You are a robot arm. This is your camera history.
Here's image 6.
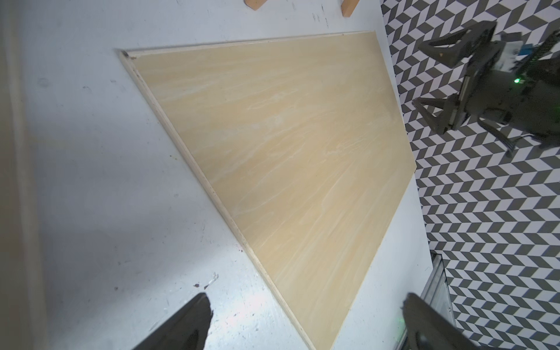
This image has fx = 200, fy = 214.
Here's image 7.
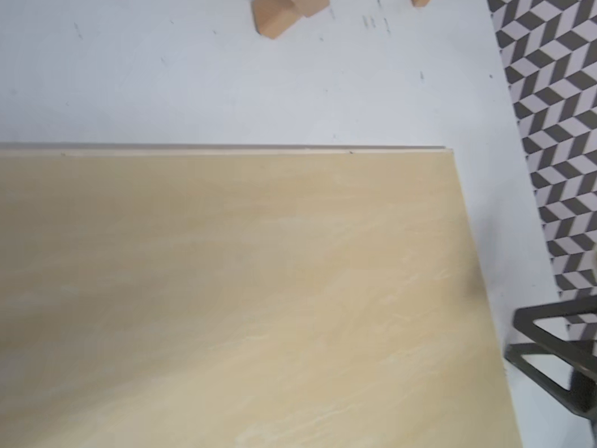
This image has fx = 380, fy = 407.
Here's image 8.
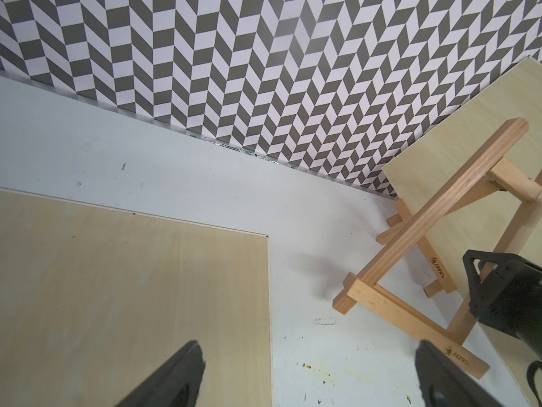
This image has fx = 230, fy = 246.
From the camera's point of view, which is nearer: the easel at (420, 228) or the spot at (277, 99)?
the easel at (420, 228)
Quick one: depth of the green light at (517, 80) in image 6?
25 centimetres
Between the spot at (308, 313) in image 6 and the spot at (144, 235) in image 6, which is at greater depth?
the spot at (308, 313) in image 6
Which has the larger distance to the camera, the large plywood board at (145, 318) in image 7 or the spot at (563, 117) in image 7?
the spot at (563, 117) in image 7
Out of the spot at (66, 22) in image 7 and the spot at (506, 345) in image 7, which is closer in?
the spot at (66, 22) in image 7
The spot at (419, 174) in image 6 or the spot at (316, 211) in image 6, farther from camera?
the spot at (419, 174) in image 6
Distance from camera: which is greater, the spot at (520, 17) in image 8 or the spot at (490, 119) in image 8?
the spot at (490, 119) in image 8
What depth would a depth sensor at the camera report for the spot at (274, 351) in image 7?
21 centimetres
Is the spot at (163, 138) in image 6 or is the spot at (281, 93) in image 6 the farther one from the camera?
the spot at (281, 93) in image 6
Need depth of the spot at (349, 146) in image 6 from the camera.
32 centimetres
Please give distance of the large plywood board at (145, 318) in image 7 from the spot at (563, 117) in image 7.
61 centimetres
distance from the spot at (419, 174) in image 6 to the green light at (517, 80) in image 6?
34 centimetres
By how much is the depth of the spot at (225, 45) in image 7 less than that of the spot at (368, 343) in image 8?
6 centimetres
